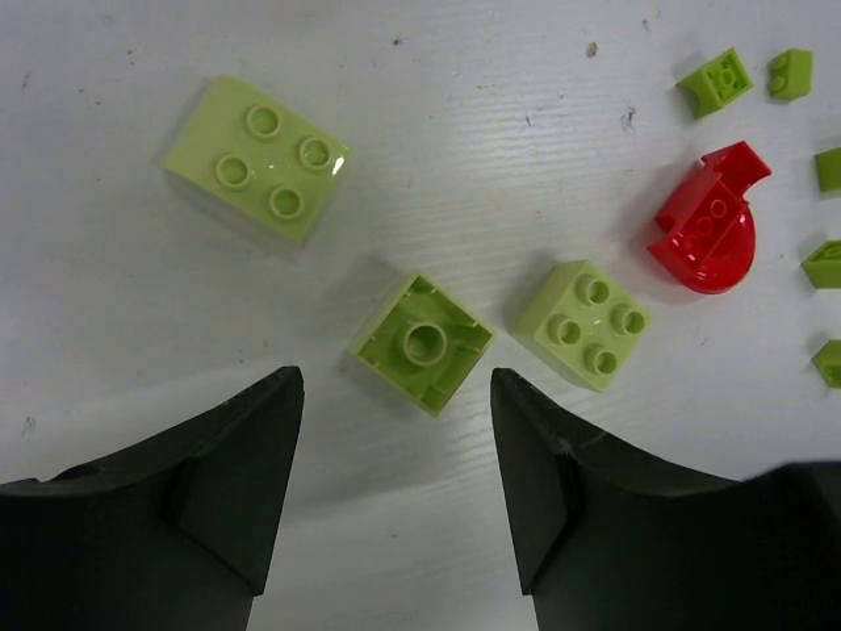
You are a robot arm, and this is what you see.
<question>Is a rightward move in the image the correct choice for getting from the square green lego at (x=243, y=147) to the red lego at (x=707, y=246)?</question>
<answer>yes</answer>
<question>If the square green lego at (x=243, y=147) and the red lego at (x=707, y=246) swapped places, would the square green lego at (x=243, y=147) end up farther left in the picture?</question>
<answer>no</answer>
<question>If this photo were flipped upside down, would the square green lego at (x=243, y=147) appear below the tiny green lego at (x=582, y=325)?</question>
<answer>yes</answer>
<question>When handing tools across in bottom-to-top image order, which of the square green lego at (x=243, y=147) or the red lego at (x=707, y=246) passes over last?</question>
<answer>the square green lego</answer>
